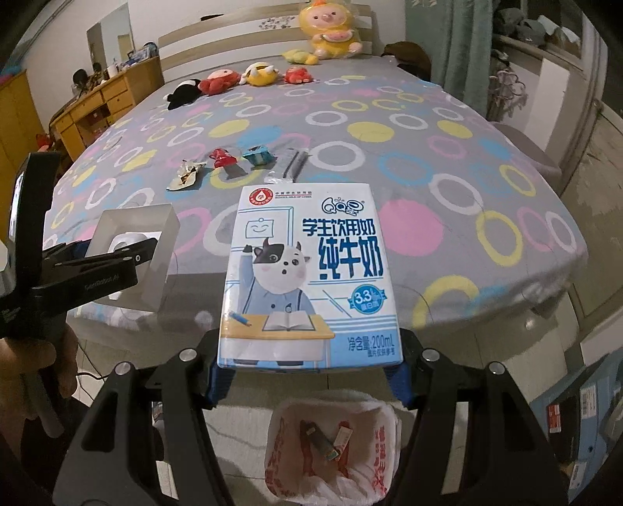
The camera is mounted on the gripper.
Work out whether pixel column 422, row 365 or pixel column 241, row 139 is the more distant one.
Pixel column 241, row 139.
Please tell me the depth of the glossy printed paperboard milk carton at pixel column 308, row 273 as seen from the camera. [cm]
8.5 centimeters.
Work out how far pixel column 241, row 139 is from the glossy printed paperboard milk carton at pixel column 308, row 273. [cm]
50.0 centimeters.
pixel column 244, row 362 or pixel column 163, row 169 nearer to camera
Pixel column 244, row 362.
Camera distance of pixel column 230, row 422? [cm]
50.6 centimeters.
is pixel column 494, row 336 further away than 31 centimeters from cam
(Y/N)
Y.
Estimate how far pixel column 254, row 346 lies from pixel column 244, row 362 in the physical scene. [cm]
0.6 centimeters.
